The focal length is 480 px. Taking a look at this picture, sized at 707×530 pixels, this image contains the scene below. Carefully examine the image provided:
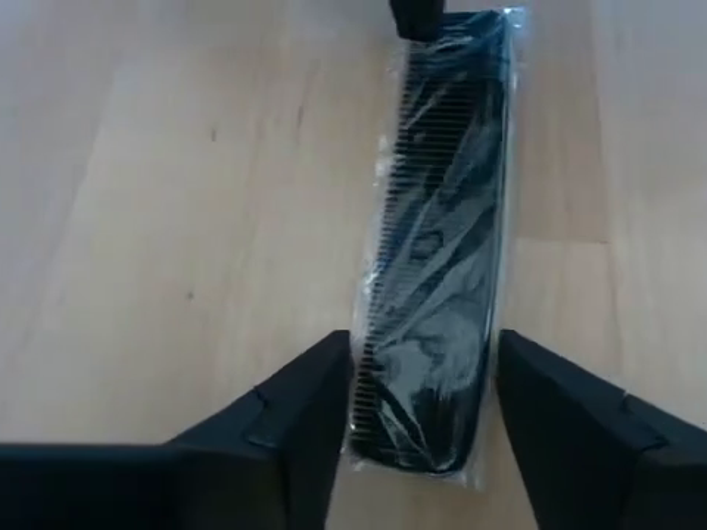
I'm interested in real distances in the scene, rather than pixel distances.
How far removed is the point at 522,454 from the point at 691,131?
8.5 cm

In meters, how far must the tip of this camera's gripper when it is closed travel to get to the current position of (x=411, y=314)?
0.015

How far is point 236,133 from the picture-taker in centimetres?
12.0

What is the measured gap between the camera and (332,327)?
103 mm

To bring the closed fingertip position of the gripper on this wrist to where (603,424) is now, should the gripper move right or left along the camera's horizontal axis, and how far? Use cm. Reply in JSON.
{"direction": "right", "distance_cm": 1.8}

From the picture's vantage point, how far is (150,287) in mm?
110

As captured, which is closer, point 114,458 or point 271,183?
point 114,458

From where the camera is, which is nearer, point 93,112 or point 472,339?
point 472,339

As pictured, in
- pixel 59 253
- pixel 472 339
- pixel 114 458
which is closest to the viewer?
pixel 114 458

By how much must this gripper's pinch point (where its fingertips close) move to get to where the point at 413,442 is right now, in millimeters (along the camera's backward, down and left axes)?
(19, 14, 4)

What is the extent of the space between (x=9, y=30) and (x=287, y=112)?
0.085 meters

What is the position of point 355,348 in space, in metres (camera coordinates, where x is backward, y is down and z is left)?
(-0.098, 0.017, -0.001)

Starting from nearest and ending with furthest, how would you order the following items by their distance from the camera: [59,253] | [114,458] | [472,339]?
[114,458] < [472,339] < [59,253]

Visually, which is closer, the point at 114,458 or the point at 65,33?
the point at 114,458

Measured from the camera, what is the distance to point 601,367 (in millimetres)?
95

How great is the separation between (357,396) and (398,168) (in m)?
0.052

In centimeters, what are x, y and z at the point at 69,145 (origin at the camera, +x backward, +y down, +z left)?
(-12.3, -3.0, 7.1)

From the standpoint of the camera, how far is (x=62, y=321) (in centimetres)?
11.0

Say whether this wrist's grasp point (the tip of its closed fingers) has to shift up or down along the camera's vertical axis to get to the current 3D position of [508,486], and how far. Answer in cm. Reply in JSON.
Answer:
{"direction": "down", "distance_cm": 2.2}

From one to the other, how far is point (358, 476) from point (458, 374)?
2.8 centimetres

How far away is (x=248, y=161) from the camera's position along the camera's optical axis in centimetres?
11.7

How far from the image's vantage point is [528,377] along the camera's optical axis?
85 mm

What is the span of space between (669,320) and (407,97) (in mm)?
76

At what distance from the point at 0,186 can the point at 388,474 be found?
116 mm

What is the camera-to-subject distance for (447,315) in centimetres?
9.7

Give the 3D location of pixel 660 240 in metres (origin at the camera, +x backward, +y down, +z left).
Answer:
(-0.102, -0.005, -0.068)

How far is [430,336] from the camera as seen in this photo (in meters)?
0.096
